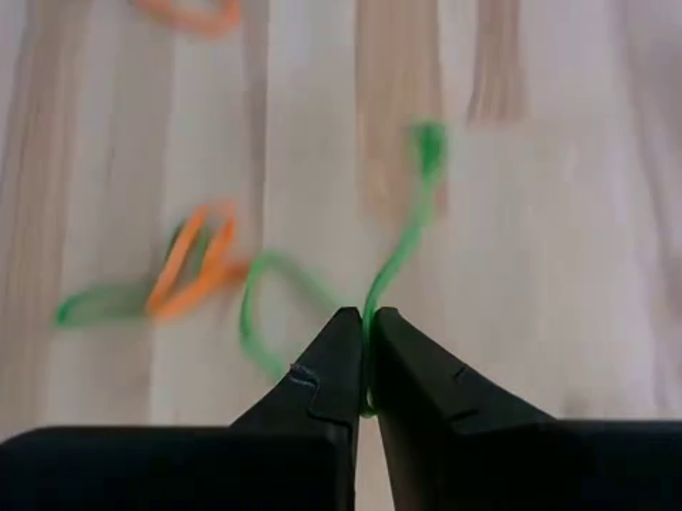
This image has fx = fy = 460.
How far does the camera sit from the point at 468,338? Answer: about 20.6 centimetres
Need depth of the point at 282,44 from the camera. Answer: about 23.2 centimetres
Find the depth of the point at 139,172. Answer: about 21.5 centimetres
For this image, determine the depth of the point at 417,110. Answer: about 22.8 centimetres
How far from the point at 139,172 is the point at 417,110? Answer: about 13.6 centimetres
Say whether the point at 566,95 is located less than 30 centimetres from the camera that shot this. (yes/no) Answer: yes
